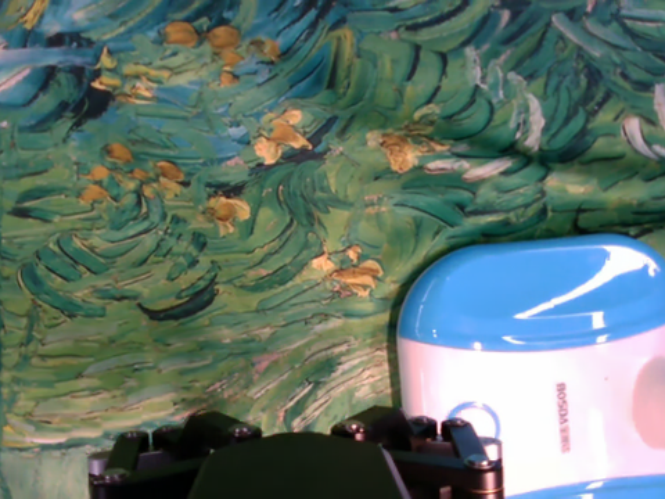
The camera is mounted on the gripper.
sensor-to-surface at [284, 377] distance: 32.5 centimetres
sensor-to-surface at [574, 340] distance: 32.2 centimetres
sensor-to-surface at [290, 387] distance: 32.6 centimetres
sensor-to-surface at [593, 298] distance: 32.8 centimetres
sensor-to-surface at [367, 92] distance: 32.9 centimetres
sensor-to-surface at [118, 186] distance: 30.4 centimetres
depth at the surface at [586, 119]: 35.0 centimetres
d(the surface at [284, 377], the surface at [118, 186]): 12.9 centimetres
